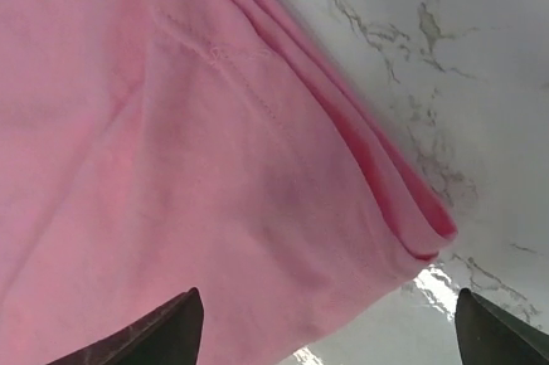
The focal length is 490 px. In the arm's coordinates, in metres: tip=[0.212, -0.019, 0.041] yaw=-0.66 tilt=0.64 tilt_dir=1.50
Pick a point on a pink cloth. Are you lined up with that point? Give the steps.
Pink cloth: at (147, 139)
Going straight down, the gripper lands at: (361, 265)
Gap right in the picture ≈ -0.087 m
Gap up in the picture ≈ 0.040 m
Picture right, in the arm's axes = (cos(yaw), sin(yaw)) = (cos(-0.66), sin(-0.66)) = (0.790, -0.613)
Picture up, in the arm's axes = (-sin(yaw), cos(yaw)) = (0.613, 0.790)
Move = gap right × picture right + gap up × picture up = -0.087 × (0.790, -0.613) + 0.040 × (0.613, 0.790) = (-0.044, 0.085) m
New position = tip + move = (0.212, -0.019) + (-0.044, 0.085) = (0.168, 0.066) m
Length of the move = √((-0.044)² + 0.085²) = 0.096 m
Lined up (within 0.02 m)? 0.096 ≥ 0.02, so no
